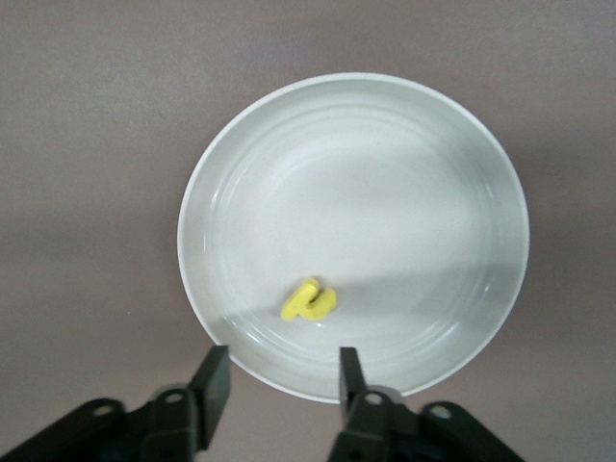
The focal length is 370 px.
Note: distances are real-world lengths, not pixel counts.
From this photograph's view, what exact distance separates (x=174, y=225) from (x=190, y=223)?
3.2 centimetres

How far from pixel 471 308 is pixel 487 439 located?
14.5cm

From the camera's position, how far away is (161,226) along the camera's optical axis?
0.241m

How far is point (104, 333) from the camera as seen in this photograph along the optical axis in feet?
0.876

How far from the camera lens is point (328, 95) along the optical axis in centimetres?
19.7

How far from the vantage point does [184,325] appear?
0.262m

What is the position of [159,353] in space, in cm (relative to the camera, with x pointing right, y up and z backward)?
(-11.0, -8.8, -26.9)

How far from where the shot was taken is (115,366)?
0.900 ft

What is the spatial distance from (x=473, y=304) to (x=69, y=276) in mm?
268

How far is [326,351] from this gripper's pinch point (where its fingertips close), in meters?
0.094

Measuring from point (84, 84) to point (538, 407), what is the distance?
37.0 centimetres

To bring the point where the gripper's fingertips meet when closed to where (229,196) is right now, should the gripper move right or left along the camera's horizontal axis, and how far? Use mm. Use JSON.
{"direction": "left", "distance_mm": 37}

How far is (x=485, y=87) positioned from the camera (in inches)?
8.19

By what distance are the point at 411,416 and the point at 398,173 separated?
14.0 centimetres

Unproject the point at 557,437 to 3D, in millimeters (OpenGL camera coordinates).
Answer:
(182, -151, -271)

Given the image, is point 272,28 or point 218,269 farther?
point 218,269

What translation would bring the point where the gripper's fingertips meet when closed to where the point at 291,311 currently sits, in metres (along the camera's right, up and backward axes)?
(-0.002, 0.009, -0.078)

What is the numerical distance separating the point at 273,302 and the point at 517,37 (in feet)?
0.688

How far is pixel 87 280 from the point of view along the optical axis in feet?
0.838

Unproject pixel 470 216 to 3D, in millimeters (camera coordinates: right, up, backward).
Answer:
(94, 10, -219)

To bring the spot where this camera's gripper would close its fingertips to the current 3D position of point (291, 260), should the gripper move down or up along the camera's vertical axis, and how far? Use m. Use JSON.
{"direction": "up", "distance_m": 0.042}

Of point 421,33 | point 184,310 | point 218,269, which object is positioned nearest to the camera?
point 421,33

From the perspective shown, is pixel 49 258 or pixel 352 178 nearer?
pixel 352 178

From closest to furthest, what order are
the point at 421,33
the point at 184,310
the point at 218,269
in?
the point at 421,33, the point at 218,269, the point at 184,310

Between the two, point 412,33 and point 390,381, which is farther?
point 390,381

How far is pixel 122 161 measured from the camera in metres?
0.230

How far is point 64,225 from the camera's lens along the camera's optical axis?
0.245 meters
